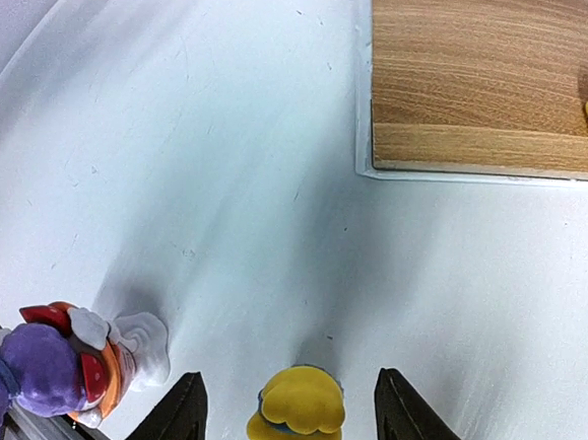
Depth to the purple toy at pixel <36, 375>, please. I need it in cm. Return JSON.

{"answer_cm": 8.3}

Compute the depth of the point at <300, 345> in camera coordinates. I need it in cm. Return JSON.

{"answer_cm": 14.1}

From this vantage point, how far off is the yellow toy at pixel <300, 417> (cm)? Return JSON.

{"answer_cm": 8.5}

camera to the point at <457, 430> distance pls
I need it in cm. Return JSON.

{"answer_cm": 11.8}

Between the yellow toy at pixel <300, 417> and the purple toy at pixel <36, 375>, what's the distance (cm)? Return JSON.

{"answer_cm": 8.4}

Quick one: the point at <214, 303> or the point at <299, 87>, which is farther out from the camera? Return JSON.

{"answer": "point at <299, 87>"}

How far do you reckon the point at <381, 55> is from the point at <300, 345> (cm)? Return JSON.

{"answer_cm": 14.5}

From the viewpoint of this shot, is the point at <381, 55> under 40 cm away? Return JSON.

{"answer": true}

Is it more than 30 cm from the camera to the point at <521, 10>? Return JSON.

{"answer": false}

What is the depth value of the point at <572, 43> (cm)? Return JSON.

{"answer_cm": 14.5}

